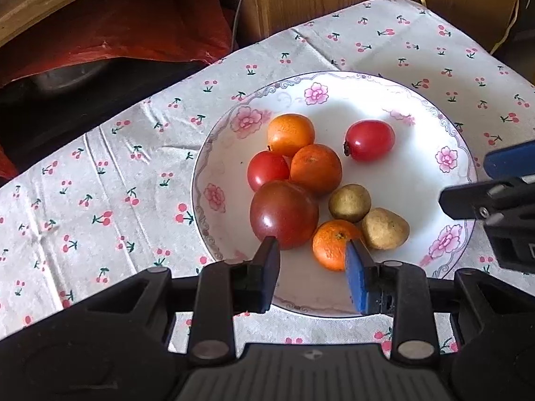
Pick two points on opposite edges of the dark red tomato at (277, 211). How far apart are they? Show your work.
Physical size ≈ 3.9 cm
Edges: (252, 201), (315, 227)
Apparent size = √((315 - 252)² + (227 - 201)²) = 68 px
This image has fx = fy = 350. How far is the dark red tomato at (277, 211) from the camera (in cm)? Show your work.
Depth = focal length · physical size / apparent size = 350 · 3.9 / 68 = 20.1 cm
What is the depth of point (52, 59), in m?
0.282
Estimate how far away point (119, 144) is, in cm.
26.2
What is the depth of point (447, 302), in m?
0.088
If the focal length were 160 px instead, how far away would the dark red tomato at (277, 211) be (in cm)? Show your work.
Depth = focal length · physical size / apparent size = 160 · 3.9 / 68 = 9.2 cm
